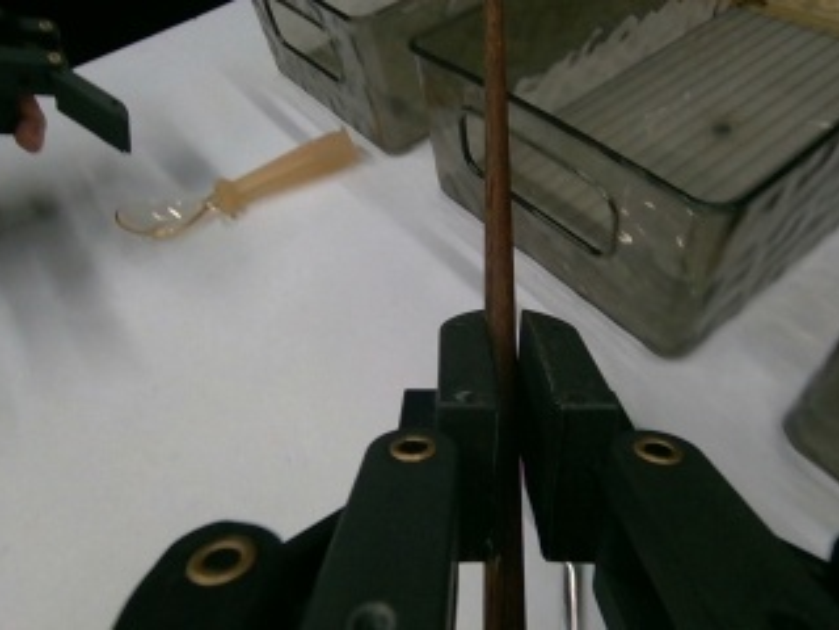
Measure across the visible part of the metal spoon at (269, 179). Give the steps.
Physical size ≈ 13.4 cm
Edge pixels: (128, 230), (355, 148)
Size in the image = √((355 − 128)² + (230 − 148)²) = 241 px
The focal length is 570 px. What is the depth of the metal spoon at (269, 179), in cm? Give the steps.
Distance from the camera = focal length × physical size ÷ size in the image = 570 × 13.4 ÷ 241 = 31.7 cm
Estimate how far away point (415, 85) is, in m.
0.292
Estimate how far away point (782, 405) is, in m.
0.195
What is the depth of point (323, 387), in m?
0.228
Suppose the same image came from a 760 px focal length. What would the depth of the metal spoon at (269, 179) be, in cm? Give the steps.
Distance from the camera = focal length × physical size ÷ size in the image = 760 × 13.4 ÷ 241 = 42.3 cm
